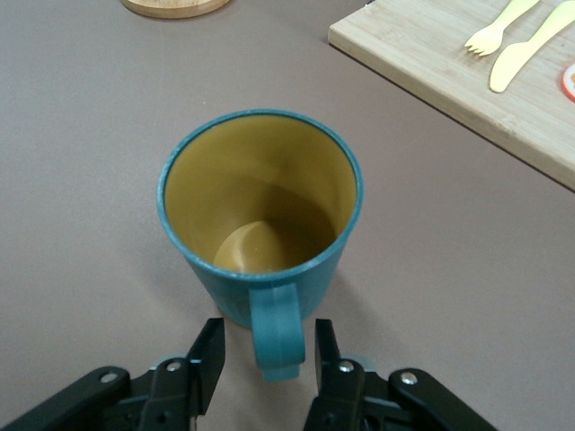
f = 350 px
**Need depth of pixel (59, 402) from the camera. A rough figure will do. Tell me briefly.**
Pixel (59, 402) appears at a camera distance of 98 mm.

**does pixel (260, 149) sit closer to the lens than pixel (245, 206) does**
Yes.

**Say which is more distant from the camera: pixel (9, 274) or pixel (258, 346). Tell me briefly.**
Of pixel (9, 274) and pixel (258, 346), the one farther from the camera is pixel (9, 274).

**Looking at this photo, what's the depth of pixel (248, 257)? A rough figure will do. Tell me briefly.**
The camera is separated from pixel (248, 257) by 226 mm.

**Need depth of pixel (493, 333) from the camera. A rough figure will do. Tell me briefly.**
Pixel (493, 333) has a depth from the camera of 205 mm.

